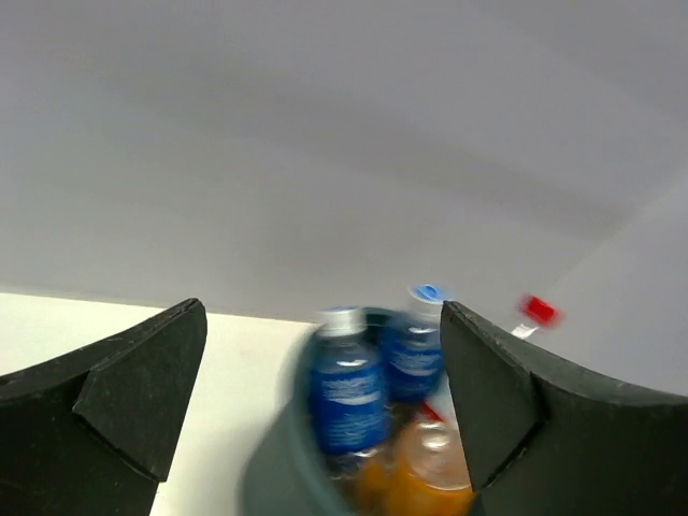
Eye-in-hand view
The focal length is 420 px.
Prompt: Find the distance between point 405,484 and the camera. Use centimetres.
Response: 30.4 cm

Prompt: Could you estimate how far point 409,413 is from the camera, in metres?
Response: 0.392 m

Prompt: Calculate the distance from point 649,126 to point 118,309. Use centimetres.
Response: 73.8 cm

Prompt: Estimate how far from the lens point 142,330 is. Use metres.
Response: 0.109 m

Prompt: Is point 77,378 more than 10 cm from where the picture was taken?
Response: Nope

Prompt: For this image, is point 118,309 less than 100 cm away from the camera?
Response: Yep

